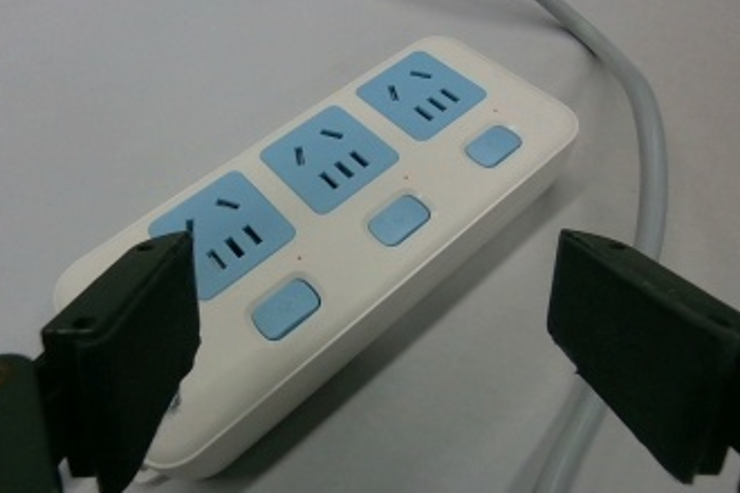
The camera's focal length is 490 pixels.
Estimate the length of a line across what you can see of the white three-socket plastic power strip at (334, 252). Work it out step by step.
True size ≈ 7.4 cm
Edges: (259, 142), (386, 329)
Size in the image = √((386 - 259)² + (329 - 142)²) = 226 px
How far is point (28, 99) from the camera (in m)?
0.23
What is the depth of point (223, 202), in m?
0.15
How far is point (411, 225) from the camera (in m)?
0.14
